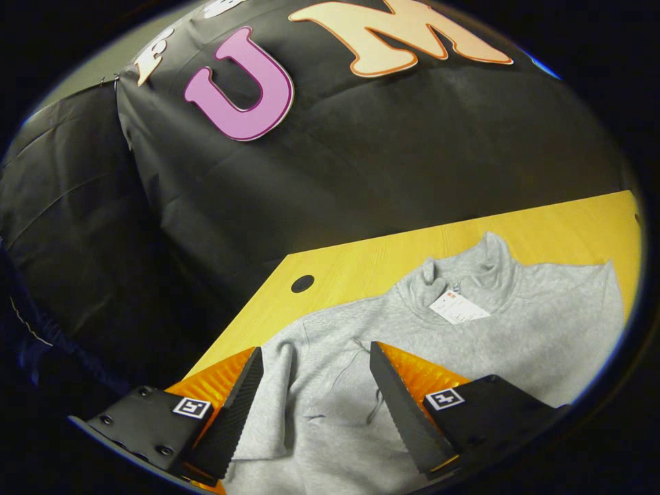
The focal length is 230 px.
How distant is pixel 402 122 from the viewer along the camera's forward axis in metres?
0.302

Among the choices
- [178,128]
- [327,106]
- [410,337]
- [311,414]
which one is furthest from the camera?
[178,128]

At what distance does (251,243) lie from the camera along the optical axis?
1.991ft

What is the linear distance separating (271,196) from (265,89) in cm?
28.0

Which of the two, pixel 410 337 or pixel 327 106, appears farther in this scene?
pixel 327 106

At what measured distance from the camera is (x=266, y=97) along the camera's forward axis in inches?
12.70

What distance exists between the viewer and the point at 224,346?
1.237 ft

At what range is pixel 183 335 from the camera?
0.662 meters

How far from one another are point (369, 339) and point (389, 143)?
35.0cm

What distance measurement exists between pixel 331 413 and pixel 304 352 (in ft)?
0.398

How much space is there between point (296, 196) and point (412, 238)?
10.50 inches

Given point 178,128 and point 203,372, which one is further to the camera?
point 178,128

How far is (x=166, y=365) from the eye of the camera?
1.765ft

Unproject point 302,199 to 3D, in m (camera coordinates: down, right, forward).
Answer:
(-0.121, -0.060, 0.473)

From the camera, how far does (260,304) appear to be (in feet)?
1.531

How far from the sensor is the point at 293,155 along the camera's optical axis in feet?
1.332

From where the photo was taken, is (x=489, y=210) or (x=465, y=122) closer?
(x=465, y=122)

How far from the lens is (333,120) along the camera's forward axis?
13.22 inches

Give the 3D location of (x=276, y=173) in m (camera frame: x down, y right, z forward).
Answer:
(-0.182, -0.113, 0.444)

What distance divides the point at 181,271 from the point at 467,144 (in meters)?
0.988

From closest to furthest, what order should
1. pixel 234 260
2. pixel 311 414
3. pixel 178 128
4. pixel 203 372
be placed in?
pixel 203 372, pixel 311 414, pixel 178 128, pixel 234 260

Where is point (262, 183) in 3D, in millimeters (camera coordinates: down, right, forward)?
(-168, -153, 470)

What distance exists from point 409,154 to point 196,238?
665mm
